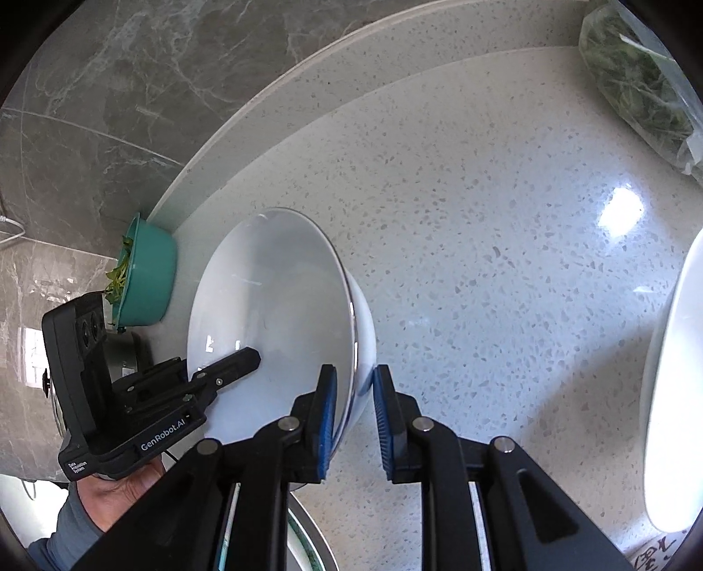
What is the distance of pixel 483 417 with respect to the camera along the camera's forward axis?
0.11 metres

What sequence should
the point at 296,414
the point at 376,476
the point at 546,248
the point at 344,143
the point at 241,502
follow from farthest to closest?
the point at 344,143
the point at 376,476
the point at 546,248
the point at 296,414
the point at 241,502

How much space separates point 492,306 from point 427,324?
0.04 metres

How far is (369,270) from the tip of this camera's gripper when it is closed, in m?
0.07

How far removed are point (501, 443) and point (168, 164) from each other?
40.2cm

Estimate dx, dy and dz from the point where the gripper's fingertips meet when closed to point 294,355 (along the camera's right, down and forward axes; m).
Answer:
(-0.038, -0.002, 0.038)

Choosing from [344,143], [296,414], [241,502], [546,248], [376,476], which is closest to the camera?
[241,502]

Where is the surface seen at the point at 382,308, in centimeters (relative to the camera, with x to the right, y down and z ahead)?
(1.8, 0.4, 15.4)

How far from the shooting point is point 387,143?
17.2 cm

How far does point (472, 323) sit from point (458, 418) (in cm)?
4.9

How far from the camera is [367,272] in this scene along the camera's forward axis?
0.537 feet

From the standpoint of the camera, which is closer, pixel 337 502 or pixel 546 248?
pixel 546 248

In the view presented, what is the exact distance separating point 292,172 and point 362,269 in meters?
0.13

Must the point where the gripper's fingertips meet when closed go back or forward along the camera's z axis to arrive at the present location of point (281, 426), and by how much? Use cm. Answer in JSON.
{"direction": "back", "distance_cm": 5.5}

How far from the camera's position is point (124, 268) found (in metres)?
0.32

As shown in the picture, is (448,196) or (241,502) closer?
(241,502)

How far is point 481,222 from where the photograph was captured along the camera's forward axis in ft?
0.43

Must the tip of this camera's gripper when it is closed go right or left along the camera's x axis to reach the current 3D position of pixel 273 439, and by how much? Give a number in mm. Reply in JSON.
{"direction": "left", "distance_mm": 24}

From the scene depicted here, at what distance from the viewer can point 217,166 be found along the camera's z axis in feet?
0.88

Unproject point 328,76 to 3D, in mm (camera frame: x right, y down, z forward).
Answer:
(-20, -192, 171)

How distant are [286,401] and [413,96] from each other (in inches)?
9.78

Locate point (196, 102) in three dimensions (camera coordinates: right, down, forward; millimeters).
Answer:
(-153, -196, 178)

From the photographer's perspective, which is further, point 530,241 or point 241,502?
point 530,241

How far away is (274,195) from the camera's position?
0.23 m

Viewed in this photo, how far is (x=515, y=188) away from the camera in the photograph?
0.12 m

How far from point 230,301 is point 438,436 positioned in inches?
6.35

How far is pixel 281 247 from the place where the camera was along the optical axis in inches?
6.19
